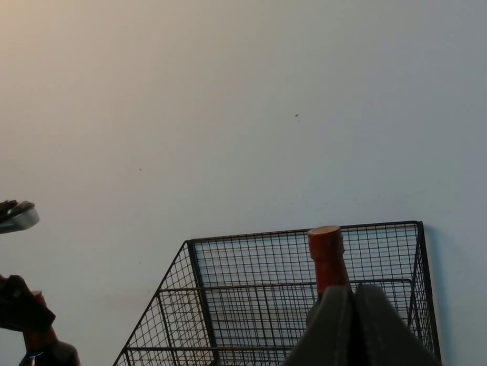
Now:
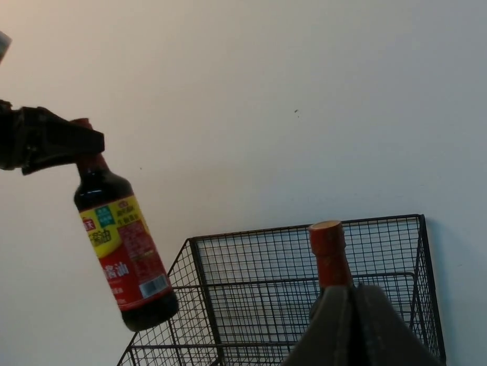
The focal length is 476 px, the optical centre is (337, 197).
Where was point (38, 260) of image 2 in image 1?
[35, 260]
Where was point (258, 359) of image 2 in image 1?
[254, 363]
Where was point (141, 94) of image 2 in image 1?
[142, 95]
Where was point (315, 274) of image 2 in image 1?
[313, 279]
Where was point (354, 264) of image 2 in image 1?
[352, 269]
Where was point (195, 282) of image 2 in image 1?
[192, 284]
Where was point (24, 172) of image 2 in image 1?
moved
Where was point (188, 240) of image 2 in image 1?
[185, 243]
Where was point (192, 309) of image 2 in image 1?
[188, 311]
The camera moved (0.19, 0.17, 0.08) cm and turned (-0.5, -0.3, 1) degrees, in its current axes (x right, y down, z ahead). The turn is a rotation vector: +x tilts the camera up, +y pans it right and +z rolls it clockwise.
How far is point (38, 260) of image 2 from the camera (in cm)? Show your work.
Same point in image 1: (35, 260)
Lens distortion: small
Corrected for the turn = (35, 260) rotated by (0.5, 0.3, -1) degrees = (40, 261)
Shift in x = 40 - 38 = 2 px, too small to triangulate
Depth ~ 83.6 cm
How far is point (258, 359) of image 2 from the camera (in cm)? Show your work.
Same point in image 1: (254, 363)
Lens distortion: small
Corrected for the turn = (254, 363) rotated by (0.5, 0.3, -1) degrees = (260, 360)
Shift in x = 260 - 258 = 2 px, too small to triangulate
Depth ~ 74.6 cm
